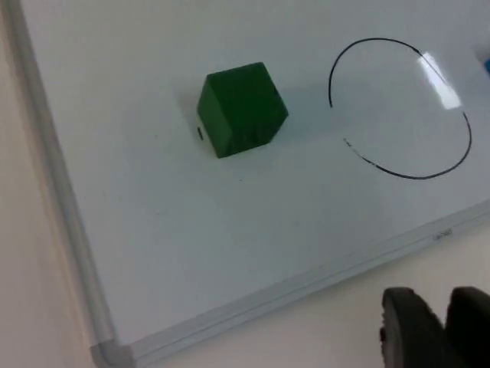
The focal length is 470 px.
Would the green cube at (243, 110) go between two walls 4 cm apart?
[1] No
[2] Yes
1
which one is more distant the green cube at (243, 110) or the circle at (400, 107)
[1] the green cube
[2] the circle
2
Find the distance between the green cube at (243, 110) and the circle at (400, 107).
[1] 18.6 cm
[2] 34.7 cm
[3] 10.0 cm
1
